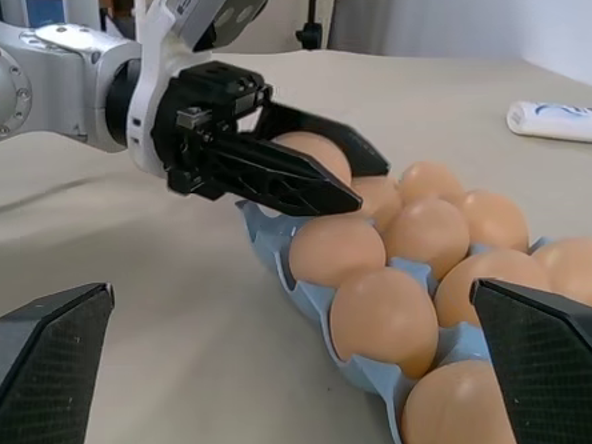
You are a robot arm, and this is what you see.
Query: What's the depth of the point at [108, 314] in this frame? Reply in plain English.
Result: It's about 9.9 cm away.
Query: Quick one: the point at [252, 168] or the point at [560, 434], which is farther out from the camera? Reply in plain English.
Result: Farther: the point at [252, 168]
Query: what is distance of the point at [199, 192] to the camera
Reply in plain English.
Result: I'd estimate 26.9 cm.
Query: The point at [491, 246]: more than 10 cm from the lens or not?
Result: Yes.
